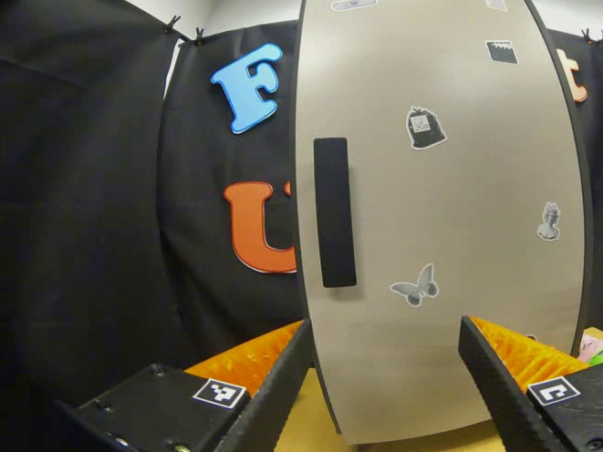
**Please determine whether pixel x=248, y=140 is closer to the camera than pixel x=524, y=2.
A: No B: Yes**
A

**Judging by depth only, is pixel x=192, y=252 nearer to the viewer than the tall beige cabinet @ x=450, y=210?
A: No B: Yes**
A

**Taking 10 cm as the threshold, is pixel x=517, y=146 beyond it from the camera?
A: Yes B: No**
A

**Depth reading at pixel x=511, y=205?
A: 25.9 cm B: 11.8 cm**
A

